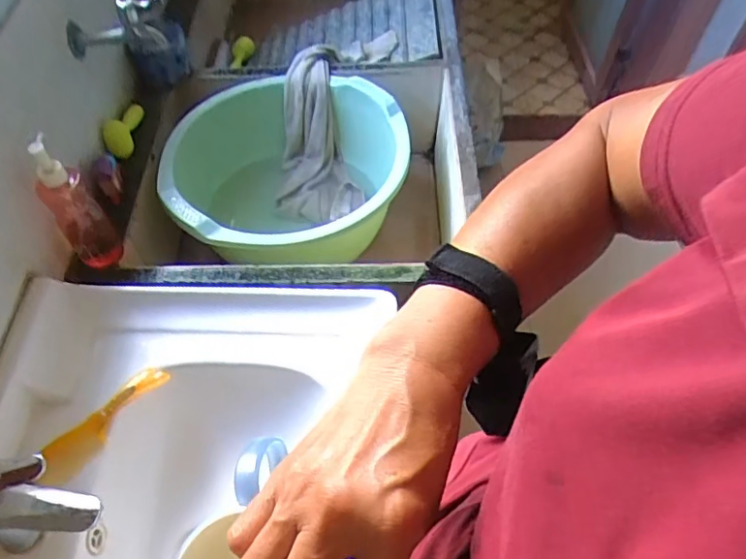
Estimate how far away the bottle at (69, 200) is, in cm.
71.3
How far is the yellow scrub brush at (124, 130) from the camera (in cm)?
89.7
